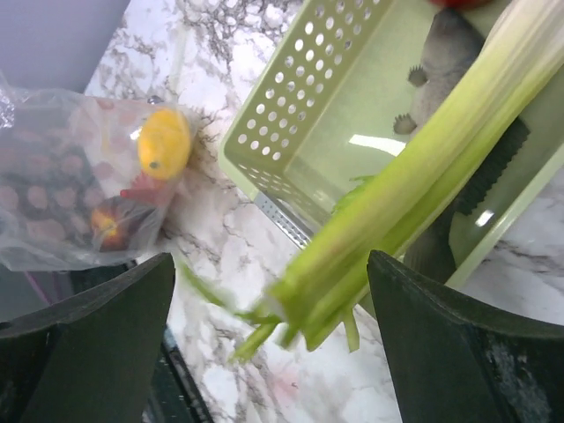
**Is the yellow toy lemon further left than the gripper is?**
Yes.

**Along the gripper's forward direction, how far do the fingertips have left to the yellow toy lemon? [centimeters]**
~21.8 cm.

